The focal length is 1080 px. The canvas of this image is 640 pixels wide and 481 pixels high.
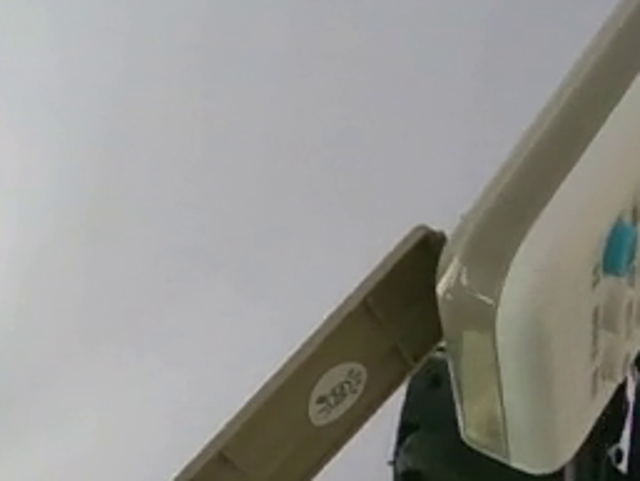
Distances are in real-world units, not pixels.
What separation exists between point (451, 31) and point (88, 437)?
1.276ft

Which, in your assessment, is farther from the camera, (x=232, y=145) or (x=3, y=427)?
(x=3, y=427)

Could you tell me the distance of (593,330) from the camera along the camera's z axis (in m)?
0.147

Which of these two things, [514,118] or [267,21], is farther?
[267,21]

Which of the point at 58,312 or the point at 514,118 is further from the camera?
the point at 58,312

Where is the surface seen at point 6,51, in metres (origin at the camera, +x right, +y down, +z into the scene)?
(-0.227, -0.135, 0.779)

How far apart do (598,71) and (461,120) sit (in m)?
0.535

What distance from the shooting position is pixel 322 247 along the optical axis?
0.715 meters

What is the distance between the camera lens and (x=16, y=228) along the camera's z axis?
79.3cm

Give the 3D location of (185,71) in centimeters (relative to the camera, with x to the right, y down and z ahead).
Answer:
(-9.1, -11.2, 73.4)

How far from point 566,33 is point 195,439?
36.4cm

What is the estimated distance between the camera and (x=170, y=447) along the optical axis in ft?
2.528

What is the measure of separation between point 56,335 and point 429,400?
525mm

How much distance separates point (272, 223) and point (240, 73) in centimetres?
9.9

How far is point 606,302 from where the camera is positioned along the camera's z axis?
0.148 metres

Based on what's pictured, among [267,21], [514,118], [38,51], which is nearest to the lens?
[514,118]

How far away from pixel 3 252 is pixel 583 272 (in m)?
0.716

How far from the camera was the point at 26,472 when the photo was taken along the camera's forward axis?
815 millimetres

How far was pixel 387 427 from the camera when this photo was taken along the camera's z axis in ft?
2.280

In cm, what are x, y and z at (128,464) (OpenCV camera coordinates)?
(-14.3, 16.7, 78.4)

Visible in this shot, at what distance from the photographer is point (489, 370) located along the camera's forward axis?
5.58 inches

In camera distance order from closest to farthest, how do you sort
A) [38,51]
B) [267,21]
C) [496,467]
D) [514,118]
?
[496,467] < [514,118] < [267,21] < [38,51]

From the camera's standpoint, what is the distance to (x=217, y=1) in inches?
28.38
